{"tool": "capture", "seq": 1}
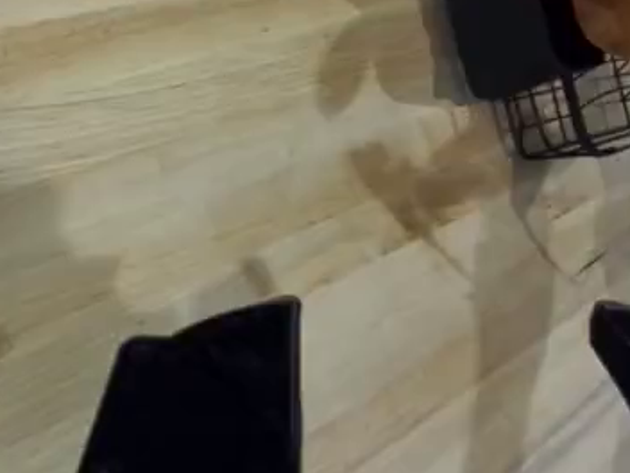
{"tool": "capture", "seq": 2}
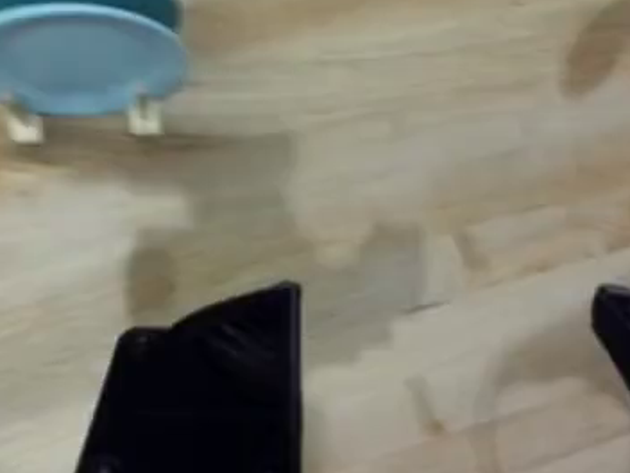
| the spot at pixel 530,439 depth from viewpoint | 47 cm |
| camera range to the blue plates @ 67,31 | 30 cm |
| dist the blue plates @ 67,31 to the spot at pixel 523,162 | 32 cm |
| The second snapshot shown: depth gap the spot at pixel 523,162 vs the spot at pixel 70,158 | 8 cm |
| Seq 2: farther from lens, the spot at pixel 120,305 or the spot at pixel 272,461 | the spot at pixel 120,305 |
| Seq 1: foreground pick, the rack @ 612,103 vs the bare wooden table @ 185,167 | the bare wooden table |
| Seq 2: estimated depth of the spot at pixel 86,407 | 39 cm |
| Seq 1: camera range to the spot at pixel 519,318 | 60 cm |
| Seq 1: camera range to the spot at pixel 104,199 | 41 cm |
